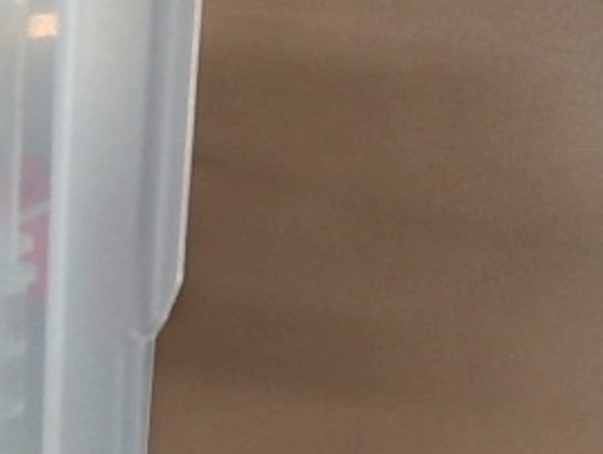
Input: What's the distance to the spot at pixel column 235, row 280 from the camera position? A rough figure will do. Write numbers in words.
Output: thirty centimetres
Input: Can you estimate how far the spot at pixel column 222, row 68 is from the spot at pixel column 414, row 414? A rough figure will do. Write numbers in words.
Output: thirteen centimetres
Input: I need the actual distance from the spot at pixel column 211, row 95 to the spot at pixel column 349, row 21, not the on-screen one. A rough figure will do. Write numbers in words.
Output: five centimetres
